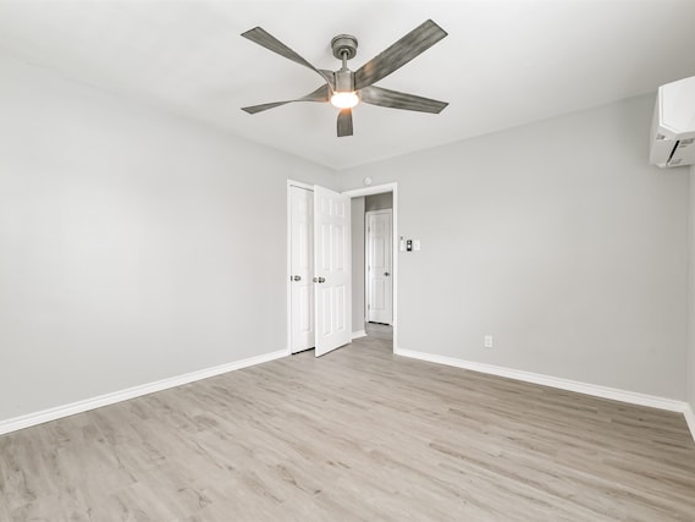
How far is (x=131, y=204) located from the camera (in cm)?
284

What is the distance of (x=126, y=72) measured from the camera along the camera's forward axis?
7.97ft

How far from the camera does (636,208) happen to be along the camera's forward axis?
2762 millimetres

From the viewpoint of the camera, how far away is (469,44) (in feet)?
6.96

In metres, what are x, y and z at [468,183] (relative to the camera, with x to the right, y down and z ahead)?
(1.35, -0.86, 3.70)

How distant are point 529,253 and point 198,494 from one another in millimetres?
3283

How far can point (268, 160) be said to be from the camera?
396 centimetres

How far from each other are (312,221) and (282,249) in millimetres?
669

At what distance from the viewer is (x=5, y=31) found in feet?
6.57

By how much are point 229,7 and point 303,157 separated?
8.42ft

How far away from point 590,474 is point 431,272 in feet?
7.83

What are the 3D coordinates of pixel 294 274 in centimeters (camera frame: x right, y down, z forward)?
(-69, 18, 430)

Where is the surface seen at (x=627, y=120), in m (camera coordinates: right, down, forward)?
(2.36, -1.19, 2.81)

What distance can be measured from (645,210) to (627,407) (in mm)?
1606

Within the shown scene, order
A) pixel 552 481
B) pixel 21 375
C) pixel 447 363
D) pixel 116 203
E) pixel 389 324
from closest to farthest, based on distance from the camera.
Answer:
1. pixel 552 481
2. pixel 21 375
3. pixel 116 203
4. pixel 447 363
5. pixel 389 324

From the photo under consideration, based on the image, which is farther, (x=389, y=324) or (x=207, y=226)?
(x=389, y=324)

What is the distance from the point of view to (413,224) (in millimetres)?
4117

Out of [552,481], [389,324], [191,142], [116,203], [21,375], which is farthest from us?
[389,324]

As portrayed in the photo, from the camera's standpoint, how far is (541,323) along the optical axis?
319 cm

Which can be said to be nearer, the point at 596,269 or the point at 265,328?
the point at 596,269

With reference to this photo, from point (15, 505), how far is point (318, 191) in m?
3.60

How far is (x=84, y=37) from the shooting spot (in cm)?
205

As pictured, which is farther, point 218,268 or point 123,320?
point 218,268
